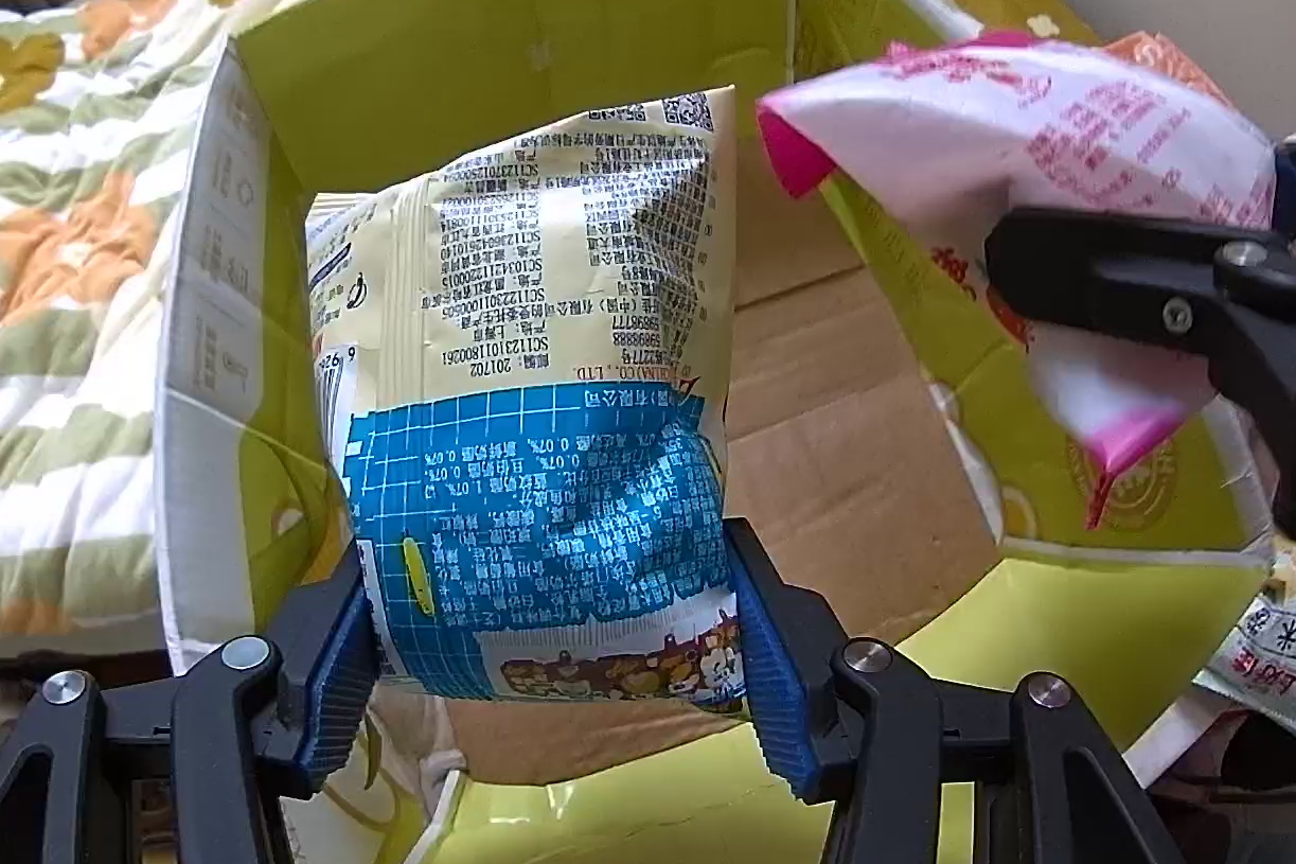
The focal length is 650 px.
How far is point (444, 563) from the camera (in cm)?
8.6
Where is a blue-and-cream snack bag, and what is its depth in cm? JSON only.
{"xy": [520, 316], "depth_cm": 9.3}
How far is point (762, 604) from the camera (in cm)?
8.6
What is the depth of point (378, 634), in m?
0.091
